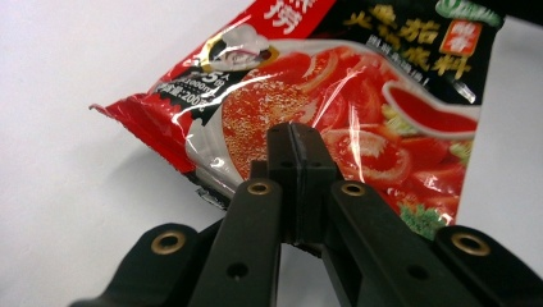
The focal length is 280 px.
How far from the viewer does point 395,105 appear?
130mm

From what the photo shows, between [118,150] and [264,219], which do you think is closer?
[264,219]

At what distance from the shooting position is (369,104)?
0.12m

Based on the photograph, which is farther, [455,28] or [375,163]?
[455,28]

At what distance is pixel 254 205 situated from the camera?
0.223 feet

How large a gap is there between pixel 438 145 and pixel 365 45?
65 mm

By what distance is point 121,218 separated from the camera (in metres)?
0.13

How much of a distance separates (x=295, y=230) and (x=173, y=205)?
7.4 cm

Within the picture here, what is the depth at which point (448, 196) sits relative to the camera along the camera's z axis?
0.364 feet

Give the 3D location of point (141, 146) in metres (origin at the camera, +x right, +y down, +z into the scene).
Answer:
(-0.070, -0.004, 0.148)

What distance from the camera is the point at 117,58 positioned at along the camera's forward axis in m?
0.18

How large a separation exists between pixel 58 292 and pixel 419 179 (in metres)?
0.15

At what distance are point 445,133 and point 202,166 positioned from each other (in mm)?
110

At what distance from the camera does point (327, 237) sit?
8.0cm

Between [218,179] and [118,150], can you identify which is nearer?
[218,179]

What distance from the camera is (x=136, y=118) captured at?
0.343 ft

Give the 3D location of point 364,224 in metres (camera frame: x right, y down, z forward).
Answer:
(0.020, 0.016, 0.061)

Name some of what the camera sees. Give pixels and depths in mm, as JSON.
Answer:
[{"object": "packet", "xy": [333, 101], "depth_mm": 110}]
